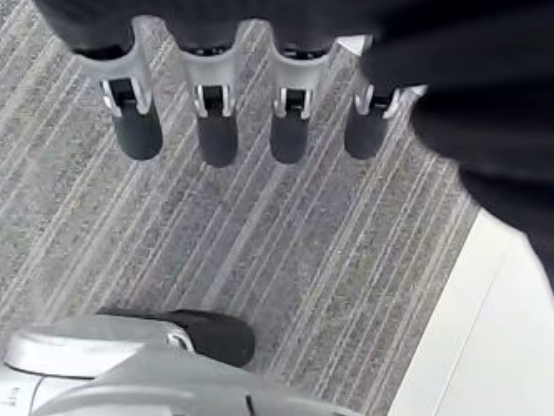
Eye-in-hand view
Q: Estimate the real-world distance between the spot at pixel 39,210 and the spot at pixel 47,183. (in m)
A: 0.029 m
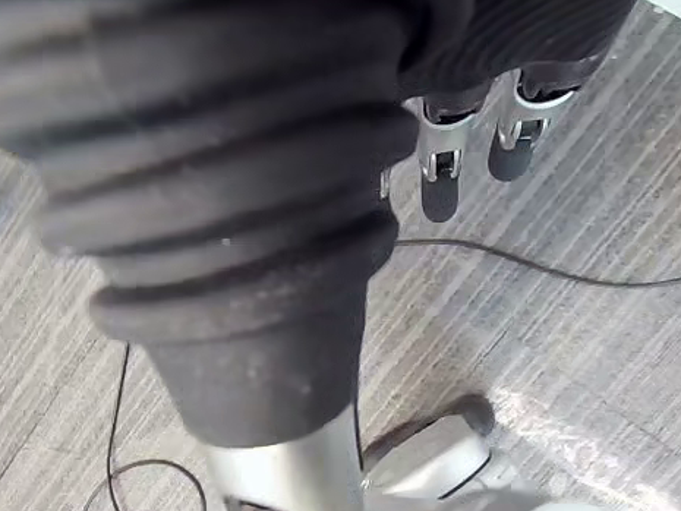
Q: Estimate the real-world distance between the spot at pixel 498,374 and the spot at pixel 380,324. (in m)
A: 0.158 m
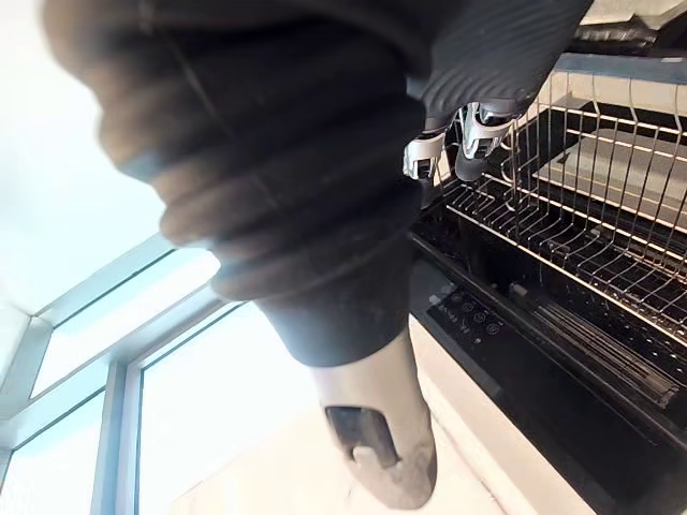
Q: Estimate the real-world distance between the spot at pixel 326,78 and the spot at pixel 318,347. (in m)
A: 0.047 m
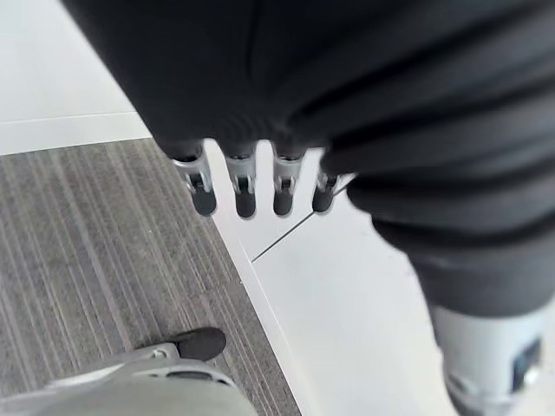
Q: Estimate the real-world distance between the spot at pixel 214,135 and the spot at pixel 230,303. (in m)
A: 0.572 m
